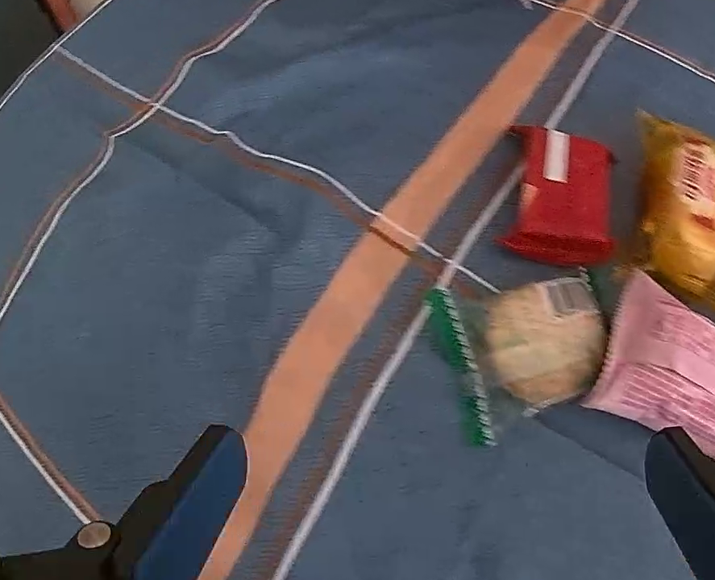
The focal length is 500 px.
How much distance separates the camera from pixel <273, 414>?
about 8.0 inches
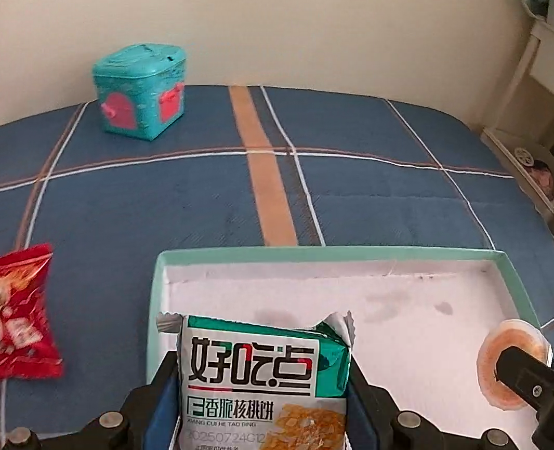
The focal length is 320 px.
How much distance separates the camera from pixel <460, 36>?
about 15.5 inches
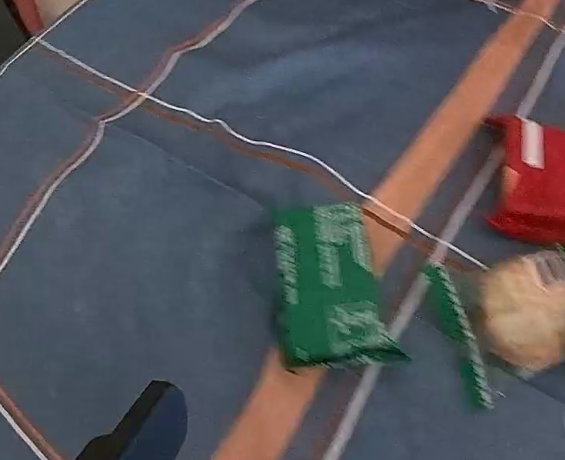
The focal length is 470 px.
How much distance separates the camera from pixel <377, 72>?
about 11.3 inches
